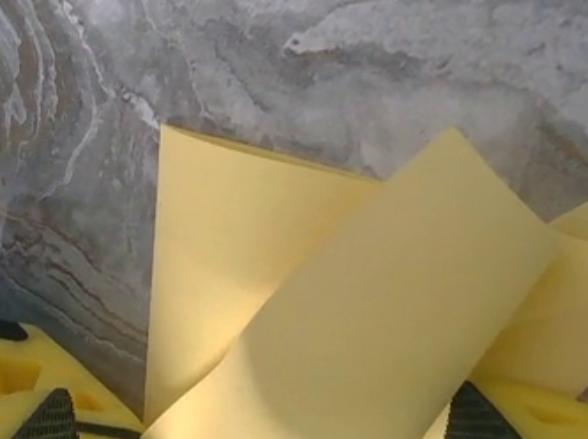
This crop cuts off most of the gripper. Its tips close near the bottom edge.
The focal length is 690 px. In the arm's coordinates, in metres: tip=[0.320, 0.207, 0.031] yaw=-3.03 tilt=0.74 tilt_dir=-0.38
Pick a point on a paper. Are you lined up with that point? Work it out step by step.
Paper: pixel (357, 335)
Where the gripper would land if lowered straight down: (271, 412)
Offset right in the picture ≈ 0.014 m
Offset up in the picture ≈ 0.014 m
Picture right, in the arm's axes = (cos(yaw), sin(yaw)) = (cos(-3.03), sin(-3.03)) = (-0.994, -0.111)
Picture up, in the arm's axes = (-sin(yaw), cos(yaw)) = (0.111, -0.994)
Move = offset right · picture right + offset up · picture up = 0.014 · (-0.994, -0.111) + 0.014 · (0.111, -0.994) = (-0.012, -0.015) m
Target = tip + move = (0.320, 0.207) + (-0.012, -0.015) = (0.308, 0.192) m
Length of the move = √((-0.012)² + (-0.015)²) = 0.019 m
Lined up (within 0.02 m)? 0.019 < 0.02, so yes
